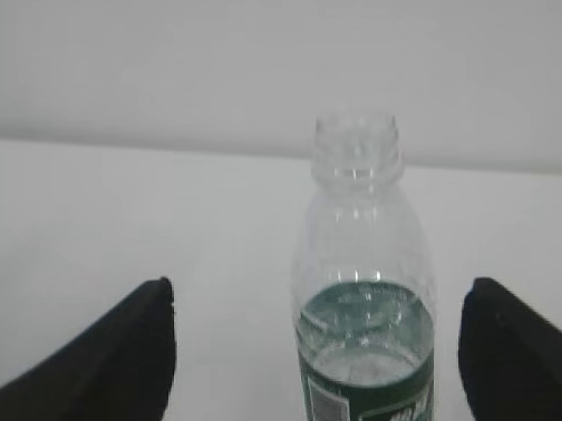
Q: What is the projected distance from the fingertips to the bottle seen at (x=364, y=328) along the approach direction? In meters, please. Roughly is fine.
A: ~0.07 m
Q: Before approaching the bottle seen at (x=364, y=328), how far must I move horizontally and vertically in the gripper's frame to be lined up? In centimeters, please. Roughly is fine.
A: right 2 cm and down 6 cm
